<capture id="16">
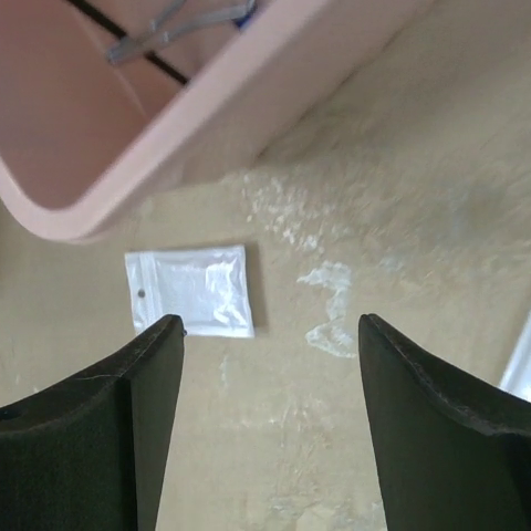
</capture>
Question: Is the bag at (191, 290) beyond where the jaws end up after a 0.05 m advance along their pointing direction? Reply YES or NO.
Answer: YES

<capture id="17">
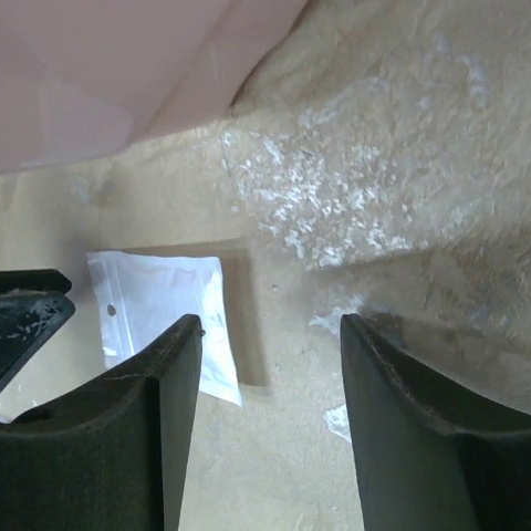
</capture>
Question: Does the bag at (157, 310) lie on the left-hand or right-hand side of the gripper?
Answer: Measured against the claw, the bag at (157, 310) lies left.

